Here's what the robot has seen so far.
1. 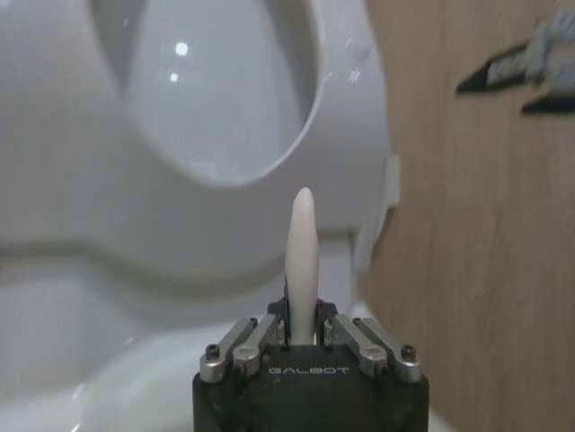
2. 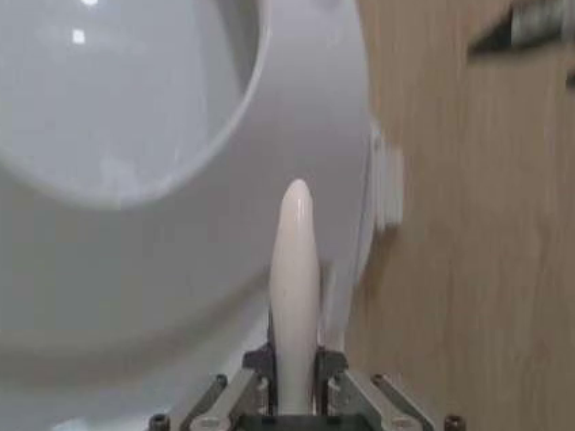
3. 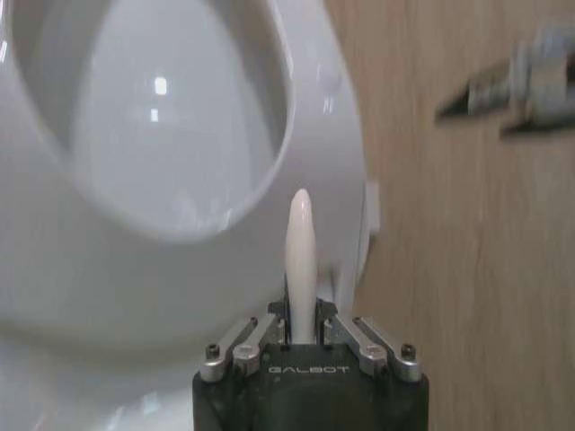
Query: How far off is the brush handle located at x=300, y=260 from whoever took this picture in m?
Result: About 0.179 m
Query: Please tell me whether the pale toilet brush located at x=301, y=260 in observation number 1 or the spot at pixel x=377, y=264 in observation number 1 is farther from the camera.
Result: The spot at pixel x=377, y=264 in observation number 1
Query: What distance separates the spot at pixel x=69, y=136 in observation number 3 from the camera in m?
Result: About 0.237 m
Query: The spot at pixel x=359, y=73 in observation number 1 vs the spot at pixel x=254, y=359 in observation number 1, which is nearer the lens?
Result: The spot at pixel x=254, y=359 in observation number 1
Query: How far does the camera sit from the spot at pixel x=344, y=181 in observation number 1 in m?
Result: About 0.288 m
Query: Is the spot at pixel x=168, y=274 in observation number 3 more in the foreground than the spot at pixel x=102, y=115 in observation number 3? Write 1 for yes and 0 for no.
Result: 1
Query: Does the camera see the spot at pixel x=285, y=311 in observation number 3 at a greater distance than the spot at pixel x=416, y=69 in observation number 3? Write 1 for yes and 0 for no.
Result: 0
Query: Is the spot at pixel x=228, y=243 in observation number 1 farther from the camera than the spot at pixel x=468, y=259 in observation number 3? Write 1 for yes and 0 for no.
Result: 0
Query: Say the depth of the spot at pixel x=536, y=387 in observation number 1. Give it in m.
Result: About 0.485 m
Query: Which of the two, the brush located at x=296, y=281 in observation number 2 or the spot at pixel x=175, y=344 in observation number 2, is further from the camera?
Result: The spot at pixel x=175, y=344 in observation number 2
